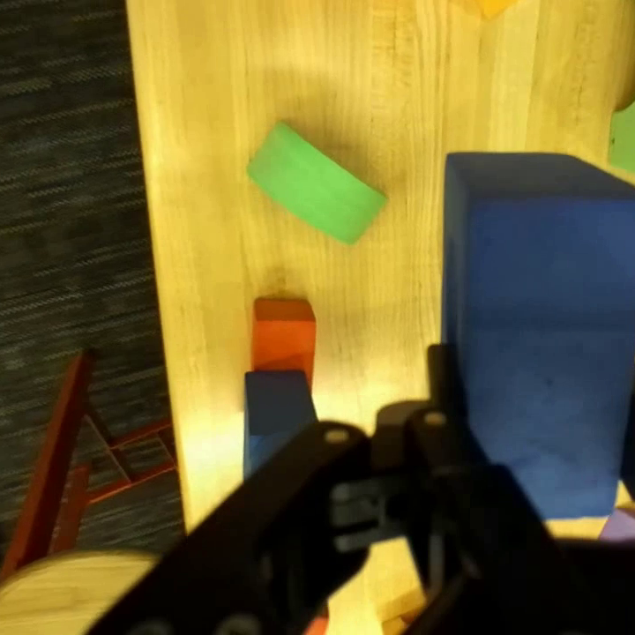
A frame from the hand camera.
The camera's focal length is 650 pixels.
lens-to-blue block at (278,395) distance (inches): 14.6
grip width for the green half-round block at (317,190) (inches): 1.5
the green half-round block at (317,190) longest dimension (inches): 3.0
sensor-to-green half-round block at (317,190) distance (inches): 14.2
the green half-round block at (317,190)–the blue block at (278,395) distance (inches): 4.7
